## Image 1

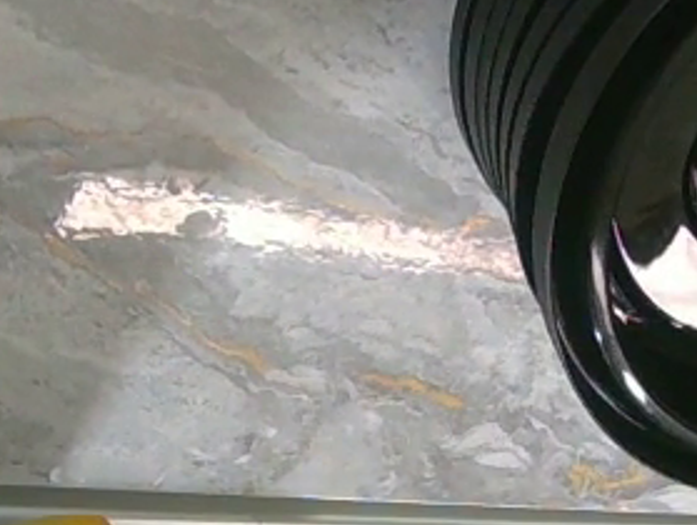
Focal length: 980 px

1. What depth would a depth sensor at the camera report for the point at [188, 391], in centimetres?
22.3
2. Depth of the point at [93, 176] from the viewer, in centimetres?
20.1
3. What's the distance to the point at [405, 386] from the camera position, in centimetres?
22.9
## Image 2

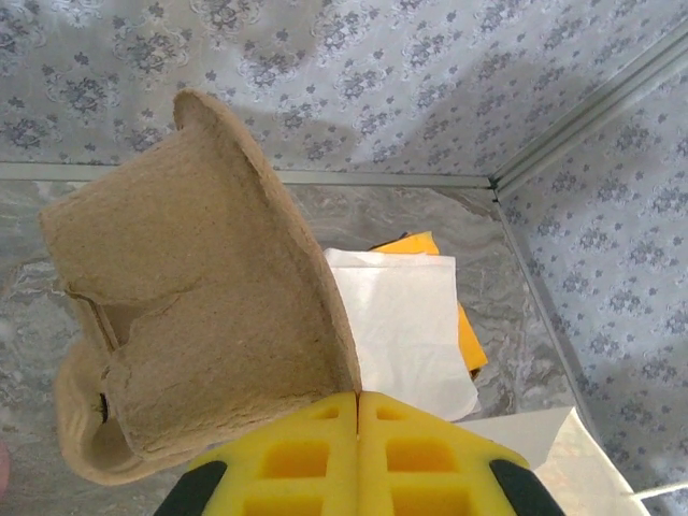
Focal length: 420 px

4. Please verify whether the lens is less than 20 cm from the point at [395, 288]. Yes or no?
no
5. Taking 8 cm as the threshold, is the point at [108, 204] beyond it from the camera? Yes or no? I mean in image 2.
yes
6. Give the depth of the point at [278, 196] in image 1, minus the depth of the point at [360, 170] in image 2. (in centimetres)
-49.6
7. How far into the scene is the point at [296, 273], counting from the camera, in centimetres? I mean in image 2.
9.2
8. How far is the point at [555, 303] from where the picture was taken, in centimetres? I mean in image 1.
12.6
